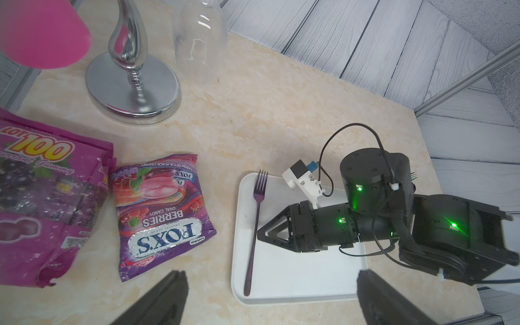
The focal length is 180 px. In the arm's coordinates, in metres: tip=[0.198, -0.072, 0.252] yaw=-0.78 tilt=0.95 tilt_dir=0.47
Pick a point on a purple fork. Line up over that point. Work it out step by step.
Purple fork: at (259, 192)
Where the gripper would land: (207, 262)
Offset right in the image: about 0.084 m
Offset up in the image: about 0.117 m
Image right, in the arm's axes = (cos(yaw), sin(yaw)) = (cos(-0.78), sin(-0.78)) = (0.711, -0.703)
Image up, in the arm's axes = (-sin(yaw), cos(yaw)) = (0.703, 0.711)
Move = offset right * image right + offset up * image up = 0.084 * (0.711, -0.703) + 0.117 * (0.703, 0.711) = (0.142, 0.024) m
Goal = tip + move = (0.198, -0.072) + (0.142, 0.024) = (0.340, -0.048) m
Length of the move = sqrt(0.142^2 + 0.024^2) = 0.144 m
Lined up to begin with (within 0.02 m)? 0.144 >= 0.02, so no
